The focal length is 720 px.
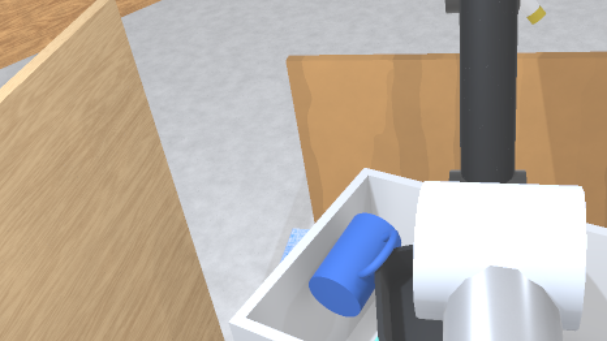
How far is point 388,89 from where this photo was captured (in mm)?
1181

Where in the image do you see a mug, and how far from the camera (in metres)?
(353,264), 0.813 metres

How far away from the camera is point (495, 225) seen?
1.032ft

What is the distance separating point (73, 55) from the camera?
37.49 inches

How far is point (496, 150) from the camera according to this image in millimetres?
900

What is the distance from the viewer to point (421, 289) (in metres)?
0.32

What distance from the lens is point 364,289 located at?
0.81 metres

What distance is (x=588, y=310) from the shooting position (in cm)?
86.1

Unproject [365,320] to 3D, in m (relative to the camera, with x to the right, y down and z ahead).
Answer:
(0.089, 0.216, 1.023)

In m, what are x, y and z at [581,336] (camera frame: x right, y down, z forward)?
(0.354, 0.211, 0.892)

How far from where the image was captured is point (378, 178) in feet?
3.06
